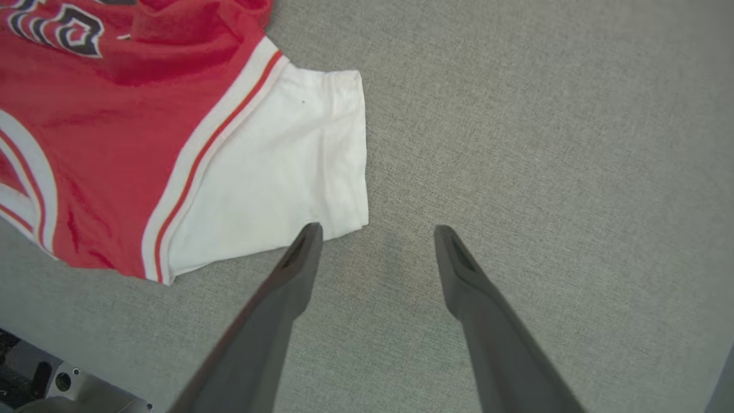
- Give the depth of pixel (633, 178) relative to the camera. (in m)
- 0.192 m
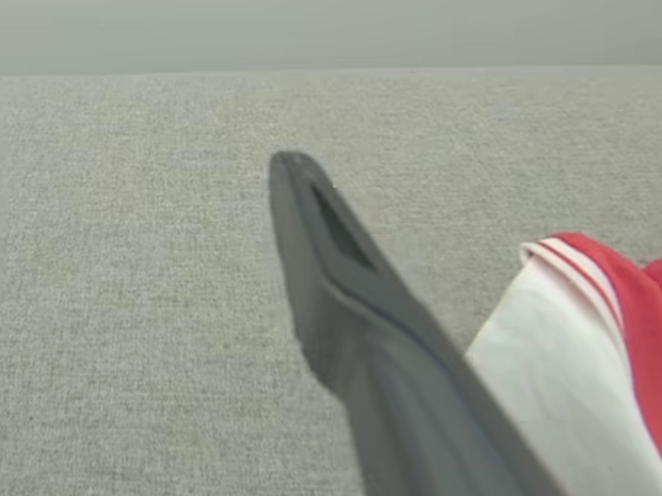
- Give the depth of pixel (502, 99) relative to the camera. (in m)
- 0.410 m
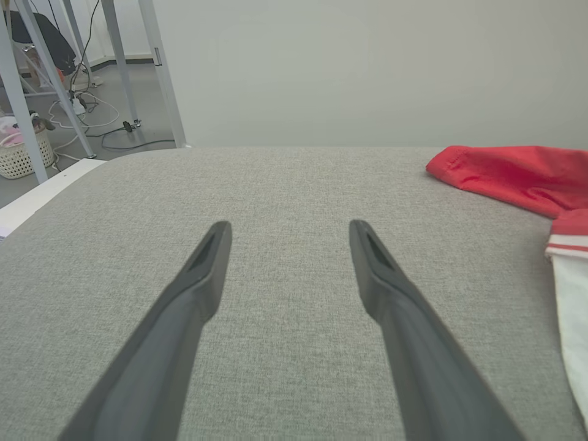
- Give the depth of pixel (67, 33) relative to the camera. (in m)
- 1.926 m
